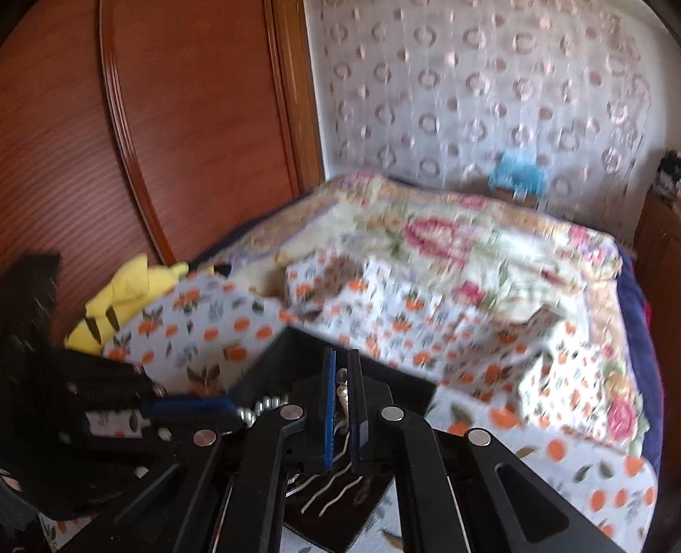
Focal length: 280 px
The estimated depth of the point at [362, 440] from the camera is 2.7 inches.
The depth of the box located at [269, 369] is 8.1 inches.
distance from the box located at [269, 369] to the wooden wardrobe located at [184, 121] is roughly 35.6 inches
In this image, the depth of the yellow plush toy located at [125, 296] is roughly 20.2 inches.
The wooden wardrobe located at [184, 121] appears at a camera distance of 28.0 inches.
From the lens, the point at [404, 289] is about 26.1 inches away.
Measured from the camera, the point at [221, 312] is 12.7 inches away.
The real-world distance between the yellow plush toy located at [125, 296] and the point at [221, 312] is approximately 16.1 inches.
